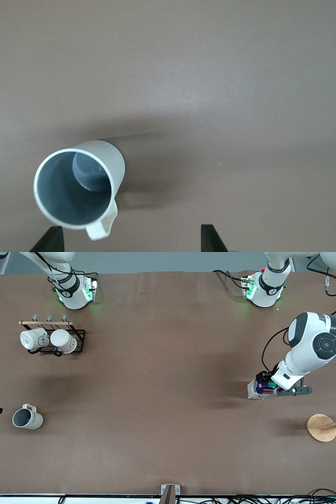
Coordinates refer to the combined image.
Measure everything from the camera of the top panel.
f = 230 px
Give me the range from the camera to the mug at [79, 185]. 32.9 cm
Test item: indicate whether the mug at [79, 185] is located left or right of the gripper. Left
